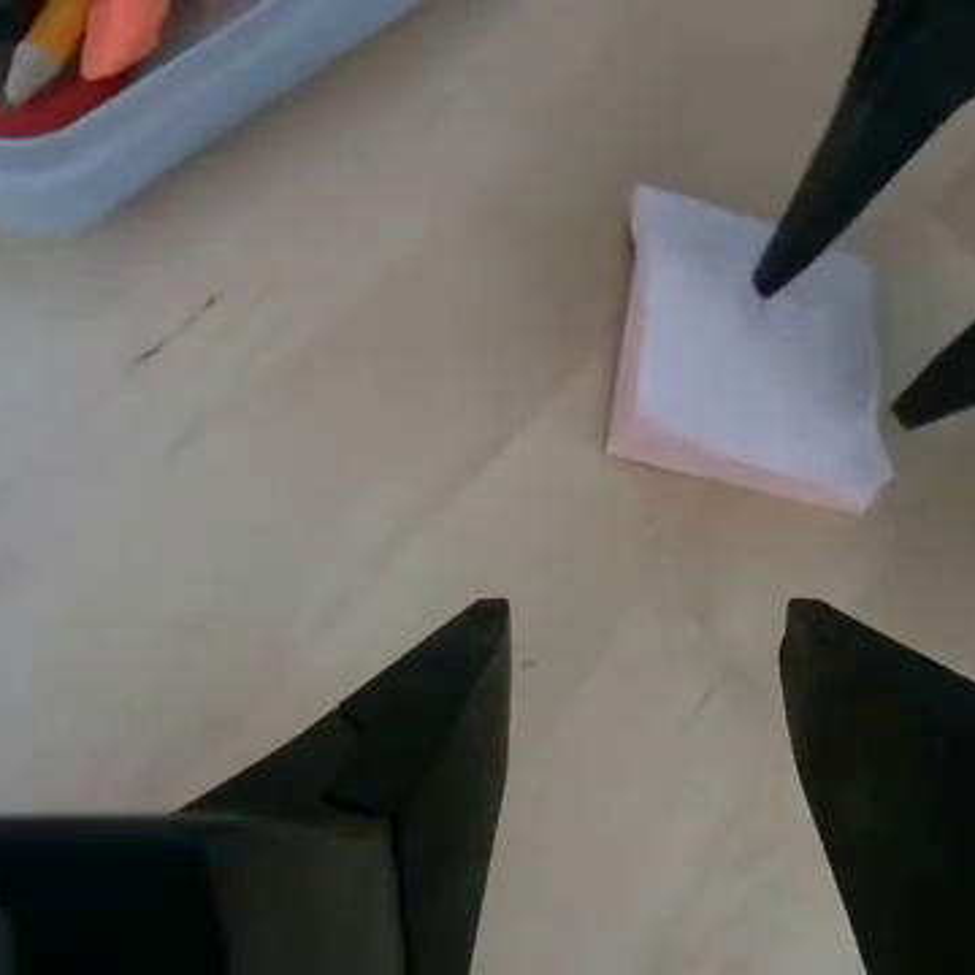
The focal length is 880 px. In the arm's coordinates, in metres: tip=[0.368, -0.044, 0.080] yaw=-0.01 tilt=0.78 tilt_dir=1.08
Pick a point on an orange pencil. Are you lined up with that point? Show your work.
Orange pencil: pixel (123, 39)
Spot straight below the gripper: (432, 709)
Error right in the picture ≈ -0.079 m
Error up in the picture ≈ 0.127 m
Picture right, in the arm's axes = (cos(yaw), sin(yaw)) = (cos(-0.01), sin(-0.01)) = (1.000, -0.010)
Picture up, in the arm's axes = (-sin(yaw), cos(yaw)) = (0.010, 1.000)
Move = error right × picture right + error up × picture up = -0.079 × (1.000, -0.010) + 0.127 × (0.010, 1.000) = (-0.078, 0.128) m
Goal = tip + move = (0.368, -0.044) + (-0.078, 0.128) = (0.290, 0.084) m
Length of the move = √((-0.078)² + 0.128²) = 0.150 m
Lined up (within 0.02 m)? 0.150 ≥ 0.02, so no
